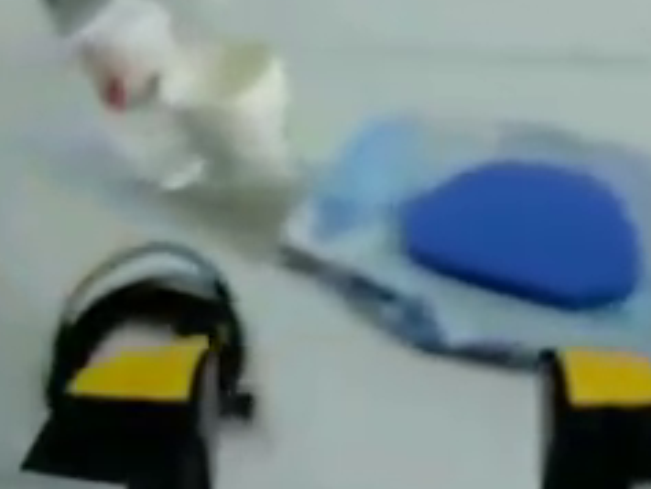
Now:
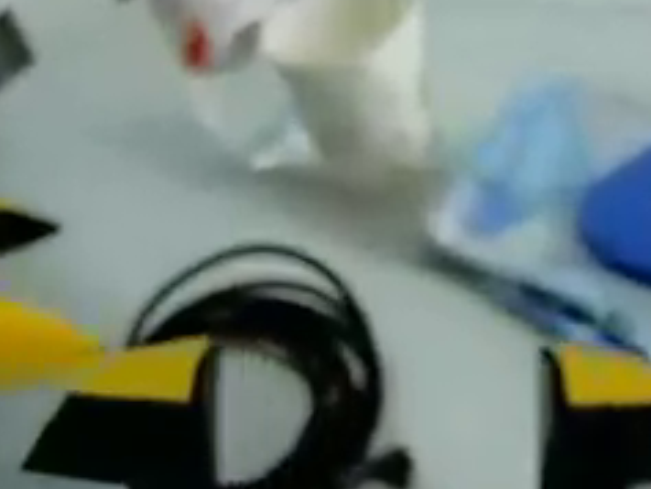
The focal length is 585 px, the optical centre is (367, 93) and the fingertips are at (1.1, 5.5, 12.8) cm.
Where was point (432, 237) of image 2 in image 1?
[286, 240]
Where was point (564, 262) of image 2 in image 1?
[387, 260]
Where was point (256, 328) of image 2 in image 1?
[155, 309]
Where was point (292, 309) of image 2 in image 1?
[182, 296]
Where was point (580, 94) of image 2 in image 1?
[416, 127]
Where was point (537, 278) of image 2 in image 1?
[364, 272]
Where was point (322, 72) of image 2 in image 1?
[205, 113]
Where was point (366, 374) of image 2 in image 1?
[231, 340]
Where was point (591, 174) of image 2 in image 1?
[416, 192]
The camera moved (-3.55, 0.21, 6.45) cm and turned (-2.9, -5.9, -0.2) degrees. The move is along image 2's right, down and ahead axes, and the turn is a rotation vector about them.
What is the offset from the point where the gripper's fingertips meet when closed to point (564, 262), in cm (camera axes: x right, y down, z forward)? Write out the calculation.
In image 1: (387, 260)
Lens distortion: too large to triangulate
Estimated depth ~ 19.4 cm
Right of the camera ~ 7.0 cm
Down from the camera ~ 6.0 cm
Offset = (right, down, depth) - fingertips = (7.0, 6.0, 19.4) - (1.1, 5.5, 12.8) = (5.9, 0.5, 6.6) cm
Between the fingers? no
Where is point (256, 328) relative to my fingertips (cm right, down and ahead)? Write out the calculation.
In image 1: (155, 309)
Lens distortion: too large to triangulate
Estimated depth ~ 20.8 cm
Right of the camera ~ -4.2 cm
Down from the camera ~ 9.0 cm
Offset = (right, down, depth) - fingertips = (-4.2, 9.0, 20.8) - (1.1, 5.5, 12.8) = (-5.3, 3.5, 8.0) cm
Between the fingers? no
